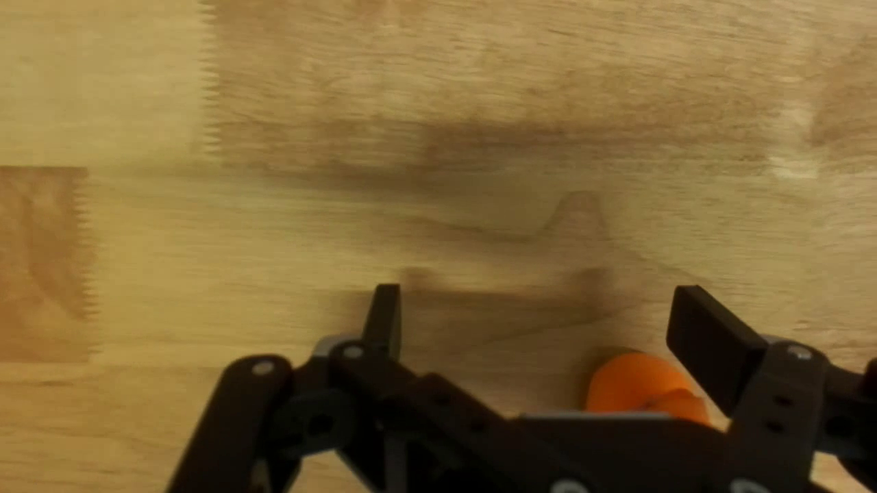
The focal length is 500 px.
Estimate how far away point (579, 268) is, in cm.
18.9
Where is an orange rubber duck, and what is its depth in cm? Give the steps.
Position in the image: (634, 386)
Endpoints: (591, 379), (694, 392)
Apparent size = sqrt((694 - 591)^2 + (392 - 379)^2) = 104 px
True size: about 3.7 cm
Depth = focal length * true size / apparent size = 500 * 3.7 / 104 = 17.8 cm
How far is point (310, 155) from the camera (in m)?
0.186
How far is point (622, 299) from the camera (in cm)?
19.0
